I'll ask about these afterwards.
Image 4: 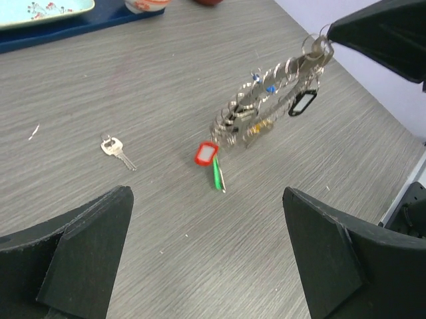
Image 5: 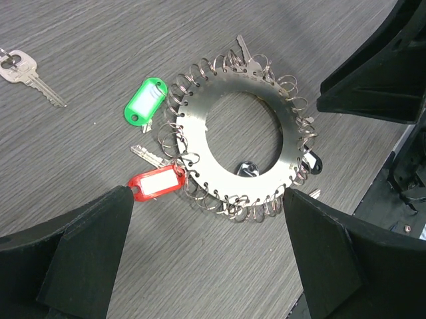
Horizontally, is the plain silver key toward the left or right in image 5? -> left
